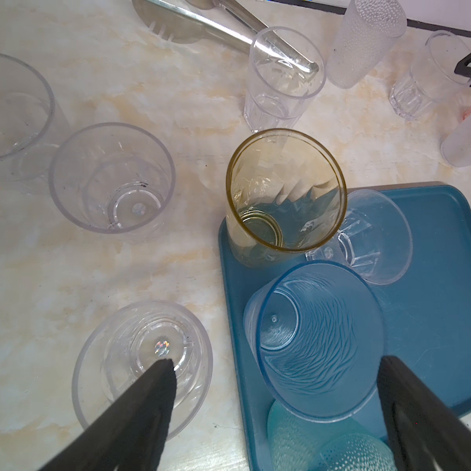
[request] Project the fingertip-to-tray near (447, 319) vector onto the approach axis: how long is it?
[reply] 7.6 inches
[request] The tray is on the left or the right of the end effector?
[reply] right
